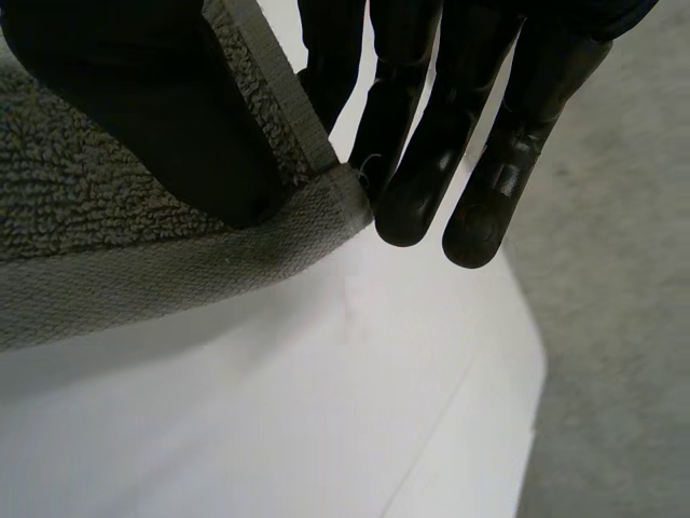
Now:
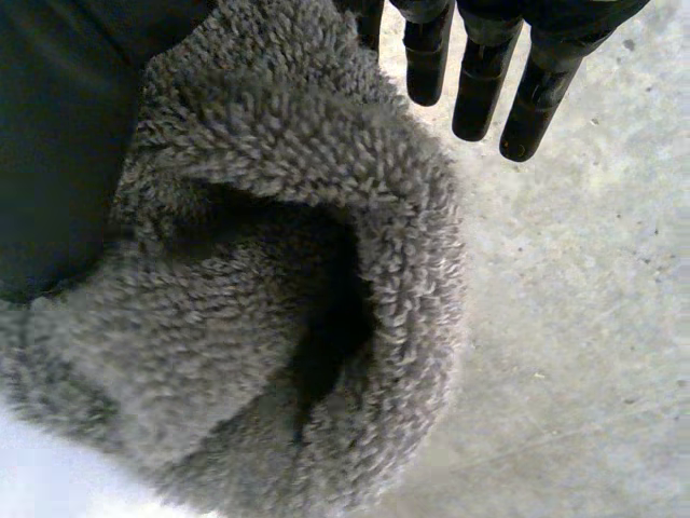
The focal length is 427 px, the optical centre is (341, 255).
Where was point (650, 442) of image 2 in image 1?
out of view
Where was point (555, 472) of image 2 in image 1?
out of view
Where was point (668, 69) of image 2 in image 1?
out of view
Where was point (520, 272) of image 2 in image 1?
[614, 500]
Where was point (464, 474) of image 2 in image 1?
out of view
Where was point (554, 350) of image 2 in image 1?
out of view
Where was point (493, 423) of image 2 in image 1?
out of view
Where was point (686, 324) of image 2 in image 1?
out of view
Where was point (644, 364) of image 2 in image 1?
out of view
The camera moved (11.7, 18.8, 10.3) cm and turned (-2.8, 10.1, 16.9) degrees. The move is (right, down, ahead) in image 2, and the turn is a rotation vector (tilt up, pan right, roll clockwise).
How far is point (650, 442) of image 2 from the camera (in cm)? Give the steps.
In image 1: out of view, so can't triangulate
Depth by eye ≈ 66.0 cm
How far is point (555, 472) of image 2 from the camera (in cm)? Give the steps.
In image 1: out of view, so can't triangulate
Depth by eye ≈ 73.9 cm
